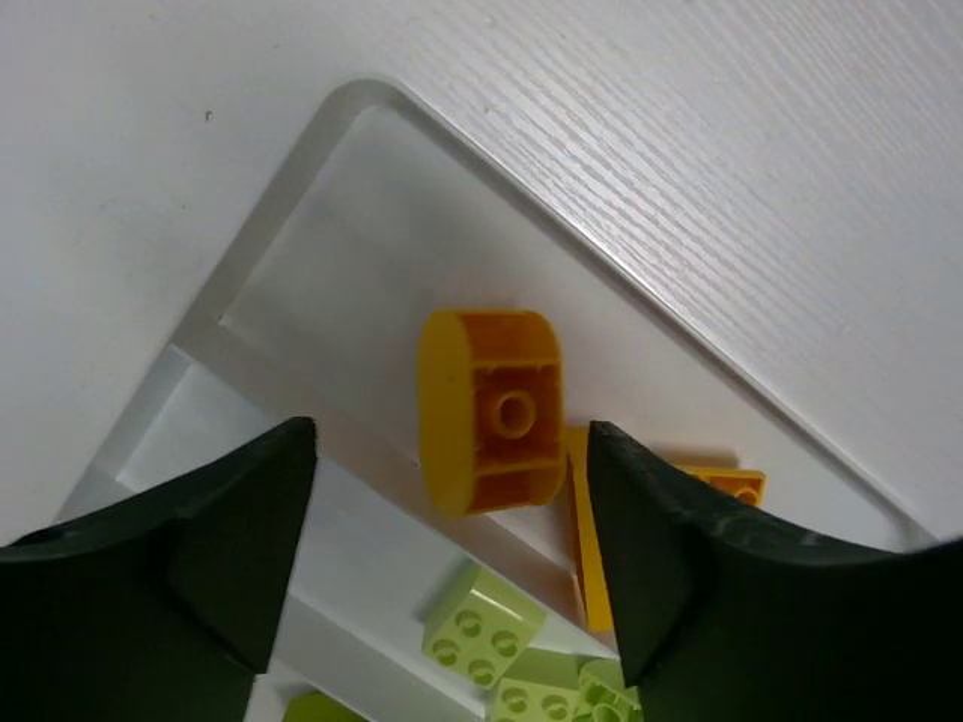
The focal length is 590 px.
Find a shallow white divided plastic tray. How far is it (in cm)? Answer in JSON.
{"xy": [382, 226], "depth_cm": 19.9}
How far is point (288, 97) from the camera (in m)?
0.189
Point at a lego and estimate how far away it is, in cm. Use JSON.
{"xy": [489, 364], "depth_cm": 16.0}
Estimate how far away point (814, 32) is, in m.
0.180
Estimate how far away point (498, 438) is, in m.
0.167
